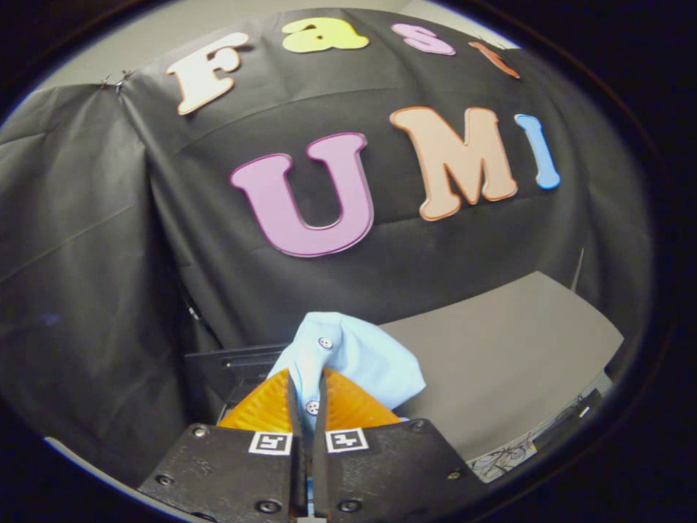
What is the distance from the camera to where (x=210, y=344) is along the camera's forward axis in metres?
0.518

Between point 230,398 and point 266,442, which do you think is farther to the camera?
point 230,398

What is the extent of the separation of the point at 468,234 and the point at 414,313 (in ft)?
0.878

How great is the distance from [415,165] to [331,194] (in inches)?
7.33

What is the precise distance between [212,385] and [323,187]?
0.539 meters

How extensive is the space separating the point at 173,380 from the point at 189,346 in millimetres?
115

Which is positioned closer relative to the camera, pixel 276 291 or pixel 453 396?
pixel 453 396

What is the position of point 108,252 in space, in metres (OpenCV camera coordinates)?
(-0.450, -0.028, 0.278)

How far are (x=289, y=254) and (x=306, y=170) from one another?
210mm

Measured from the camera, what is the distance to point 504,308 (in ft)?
1.683

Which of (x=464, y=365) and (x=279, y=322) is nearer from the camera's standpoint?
(x=464, y=365)

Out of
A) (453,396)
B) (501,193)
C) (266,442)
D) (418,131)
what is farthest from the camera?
(501,193)

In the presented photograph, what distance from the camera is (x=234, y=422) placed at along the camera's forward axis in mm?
67

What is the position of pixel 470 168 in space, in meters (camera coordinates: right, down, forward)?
(0.280, -0.238, 0.445)

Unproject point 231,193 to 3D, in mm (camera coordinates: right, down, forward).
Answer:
(-239, -167, 436)

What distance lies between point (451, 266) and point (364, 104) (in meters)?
0.456

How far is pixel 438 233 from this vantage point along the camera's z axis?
20.03 inches

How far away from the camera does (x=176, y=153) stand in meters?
0.377

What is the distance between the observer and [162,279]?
0.404 m

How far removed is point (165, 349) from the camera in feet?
1.207

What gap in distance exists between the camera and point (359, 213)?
1.547 feet

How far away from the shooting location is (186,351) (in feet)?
1.419

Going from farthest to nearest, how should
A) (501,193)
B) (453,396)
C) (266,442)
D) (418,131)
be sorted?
(501,193)
(418,131)
(453,396)
(266,442)
